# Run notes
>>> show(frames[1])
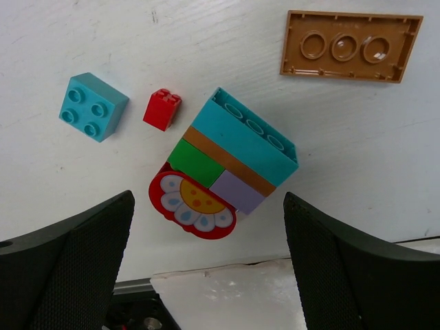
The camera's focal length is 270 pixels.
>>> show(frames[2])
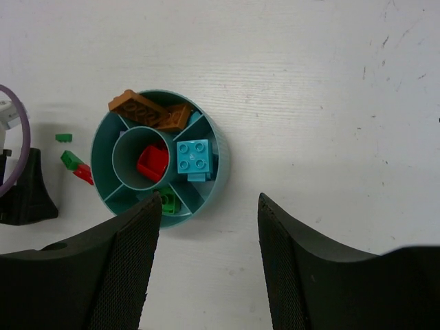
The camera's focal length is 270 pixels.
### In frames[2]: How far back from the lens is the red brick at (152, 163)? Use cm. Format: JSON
{"value_cm": 29.8}

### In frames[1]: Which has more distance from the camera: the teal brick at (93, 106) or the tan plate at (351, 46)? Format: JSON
{"value": "teal brick"}

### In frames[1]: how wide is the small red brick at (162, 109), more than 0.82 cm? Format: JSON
{"value": true}

